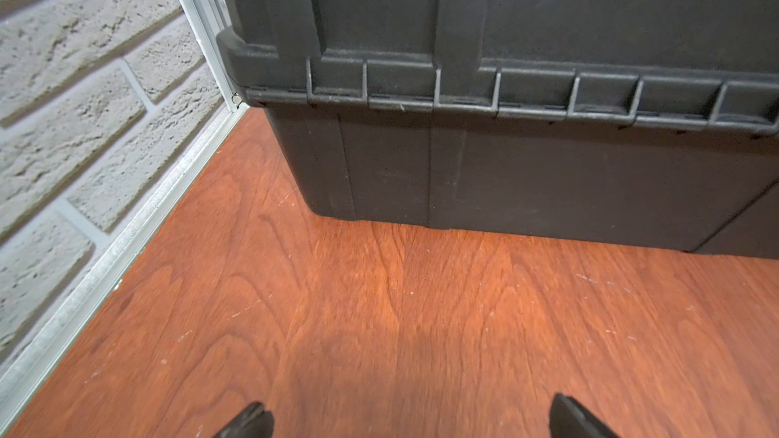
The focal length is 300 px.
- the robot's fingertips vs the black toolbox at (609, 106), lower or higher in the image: Lower.
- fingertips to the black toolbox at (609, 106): 13.6 centimeters.
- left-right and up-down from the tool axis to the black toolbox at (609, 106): Right 8.3 centimeters, up 7.8 centimeters.
